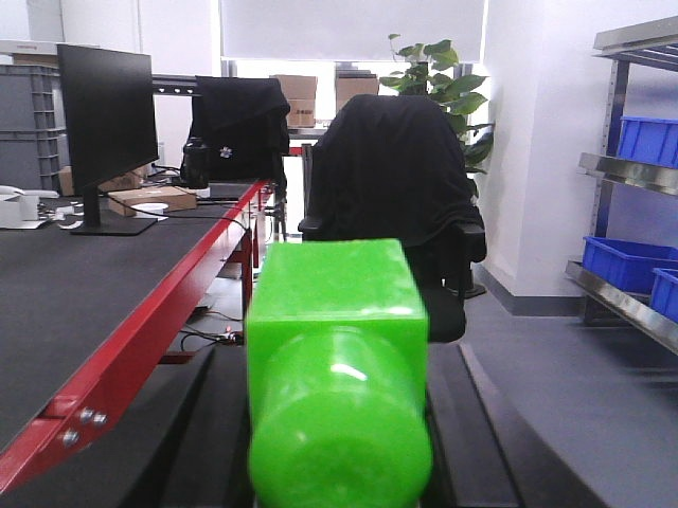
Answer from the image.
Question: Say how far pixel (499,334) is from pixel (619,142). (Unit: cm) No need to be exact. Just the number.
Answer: 117

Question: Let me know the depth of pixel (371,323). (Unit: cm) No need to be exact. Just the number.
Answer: 9

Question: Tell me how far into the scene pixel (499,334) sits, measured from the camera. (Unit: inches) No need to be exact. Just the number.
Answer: 113

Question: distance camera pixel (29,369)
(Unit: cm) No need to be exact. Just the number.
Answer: 69

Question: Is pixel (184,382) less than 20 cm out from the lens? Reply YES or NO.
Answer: YES

